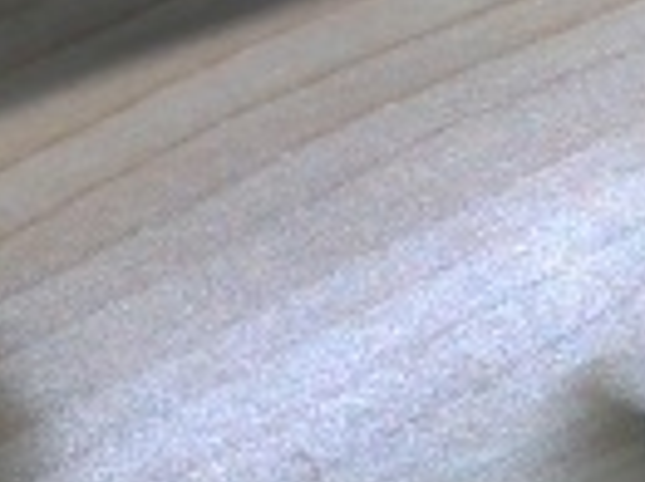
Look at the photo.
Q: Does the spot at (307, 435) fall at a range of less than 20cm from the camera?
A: yes
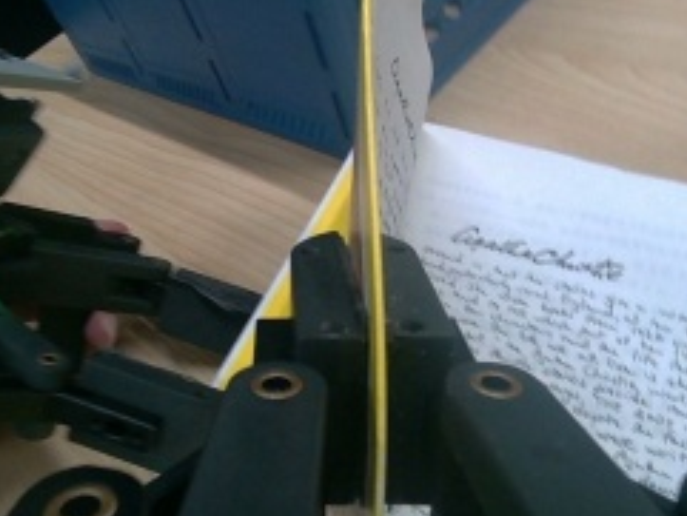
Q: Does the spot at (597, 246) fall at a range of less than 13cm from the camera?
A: no
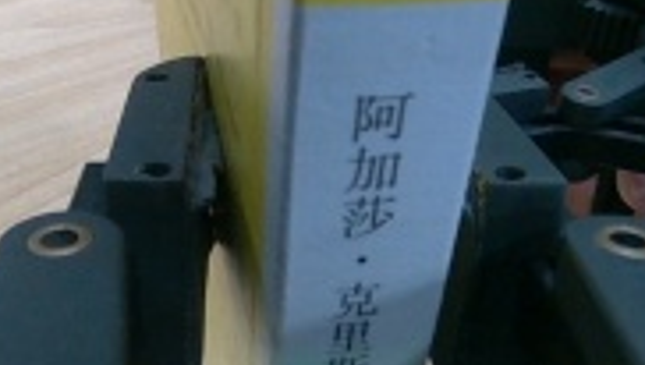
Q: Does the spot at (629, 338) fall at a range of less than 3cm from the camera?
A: no
